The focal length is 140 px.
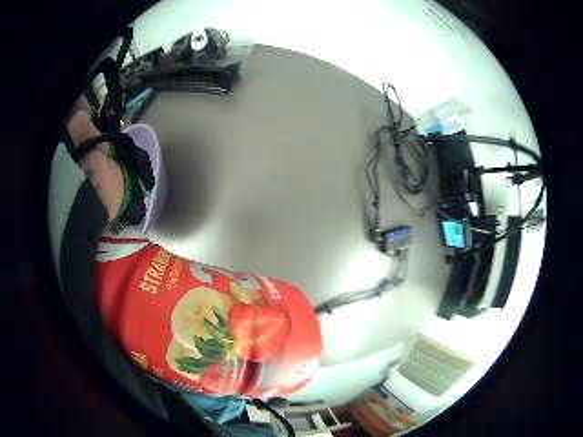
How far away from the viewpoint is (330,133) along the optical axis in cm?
21.9

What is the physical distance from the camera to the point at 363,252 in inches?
9.11

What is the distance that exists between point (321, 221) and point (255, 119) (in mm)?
192

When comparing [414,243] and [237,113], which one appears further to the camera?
[414,243]

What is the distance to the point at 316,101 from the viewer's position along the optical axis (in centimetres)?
21.3

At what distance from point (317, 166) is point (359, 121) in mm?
156

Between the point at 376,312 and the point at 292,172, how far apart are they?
0.348 m

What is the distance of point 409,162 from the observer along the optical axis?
0.275 meters

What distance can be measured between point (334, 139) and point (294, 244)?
0.192 m

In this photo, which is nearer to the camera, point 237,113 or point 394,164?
point 237,113

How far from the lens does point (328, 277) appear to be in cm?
21.3

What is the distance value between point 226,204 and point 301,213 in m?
0.107

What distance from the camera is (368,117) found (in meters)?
0.247

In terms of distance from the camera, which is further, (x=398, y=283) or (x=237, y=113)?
(x=398, y=283)

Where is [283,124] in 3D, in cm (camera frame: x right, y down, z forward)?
(-2.0, -13.7, 19.6)

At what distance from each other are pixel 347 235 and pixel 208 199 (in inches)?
8.74

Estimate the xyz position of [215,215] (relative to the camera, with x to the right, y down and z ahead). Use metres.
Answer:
(-0.108, 0.007, 0.170)

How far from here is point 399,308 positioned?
0.859 feet

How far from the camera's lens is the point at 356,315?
0.223 meters

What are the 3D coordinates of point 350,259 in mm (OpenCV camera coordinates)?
(96, 86, 224)

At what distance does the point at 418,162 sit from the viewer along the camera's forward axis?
28.0 centimetres
